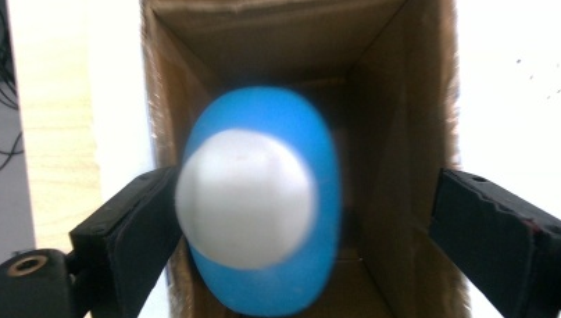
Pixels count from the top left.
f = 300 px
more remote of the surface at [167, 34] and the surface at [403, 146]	the surface at [403, 146]
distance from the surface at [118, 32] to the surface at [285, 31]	0.214 m
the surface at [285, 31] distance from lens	0.125 m
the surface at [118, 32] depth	0.268 m
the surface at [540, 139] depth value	0.248 m
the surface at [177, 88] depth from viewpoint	0.111 m
